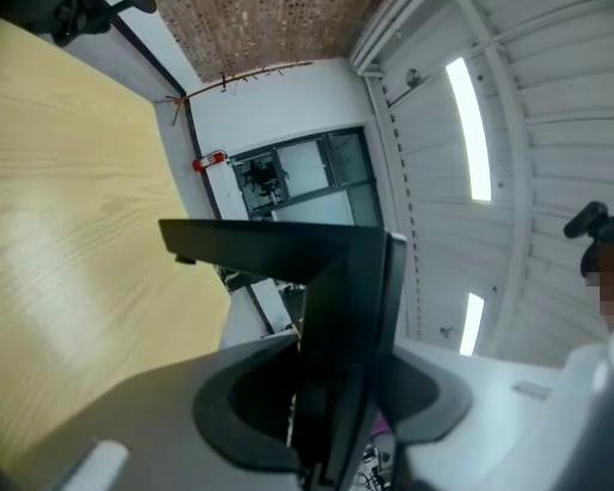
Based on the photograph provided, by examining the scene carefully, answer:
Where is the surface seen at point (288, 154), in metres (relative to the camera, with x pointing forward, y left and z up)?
(2.500, 0.288, 1.331)

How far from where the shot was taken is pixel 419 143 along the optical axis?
6.101ft

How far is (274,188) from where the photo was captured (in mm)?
2583

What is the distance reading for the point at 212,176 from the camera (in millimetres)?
2148

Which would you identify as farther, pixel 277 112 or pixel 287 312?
pixel 287 312

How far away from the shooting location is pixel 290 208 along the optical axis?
2.68 m

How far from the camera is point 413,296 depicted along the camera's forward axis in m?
2.97

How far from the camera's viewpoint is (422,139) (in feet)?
5.86

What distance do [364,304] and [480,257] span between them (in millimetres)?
2312

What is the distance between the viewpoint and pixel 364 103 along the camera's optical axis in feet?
7.23

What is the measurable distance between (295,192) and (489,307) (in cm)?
297.9

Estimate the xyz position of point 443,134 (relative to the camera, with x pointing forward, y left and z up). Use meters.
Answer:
(1.455, -1.449, 1.239)

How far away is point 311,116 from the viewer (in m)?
2.15

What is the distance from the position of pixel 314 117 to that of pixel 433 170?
1691 millimetres

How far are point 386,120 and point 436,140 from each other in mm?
956

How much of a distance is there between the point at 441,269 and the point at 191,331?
9.331 feet

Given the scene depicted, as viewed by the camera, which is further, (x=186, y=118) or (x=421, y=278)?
(x=421, y=278)

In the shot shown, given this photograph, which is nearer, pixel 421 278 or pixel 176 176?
pixel 176 176

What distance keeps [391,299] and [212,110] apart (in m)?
2.88

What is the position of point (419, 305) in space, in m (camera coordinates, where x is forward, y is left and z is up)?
(2.931, -2.141, -1.147)

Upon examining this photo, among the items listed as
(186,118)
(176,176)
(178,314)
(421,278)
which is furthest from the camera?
(421,278)

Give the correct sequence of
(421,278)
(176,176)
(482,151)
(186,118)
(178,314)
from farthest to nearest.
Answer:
(421,278) > (186,118) > (176,176) > (482,151) > (178,314)

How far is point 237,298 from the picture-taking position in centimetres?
220.5
